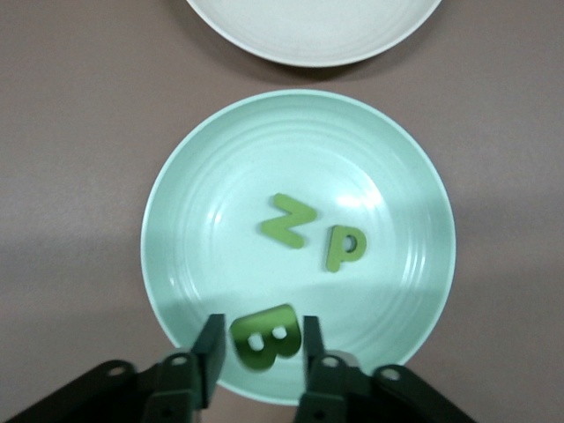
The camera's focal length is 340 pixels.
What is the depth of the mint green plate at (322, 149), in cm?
21.4
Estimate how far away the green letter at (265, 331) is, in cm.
15.6
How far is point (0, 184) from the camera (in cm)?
23.2
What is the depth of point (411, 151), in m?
0.219
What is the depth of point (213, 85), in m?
0.237
